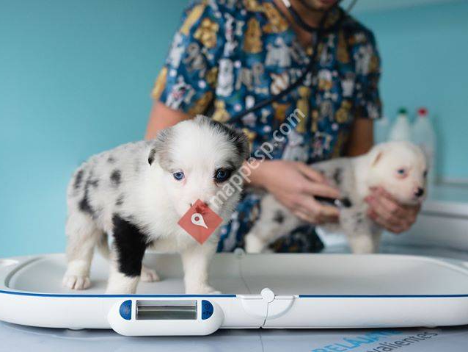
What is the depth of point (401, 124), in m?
2.703
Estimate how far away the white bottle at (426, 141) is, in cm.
271.3
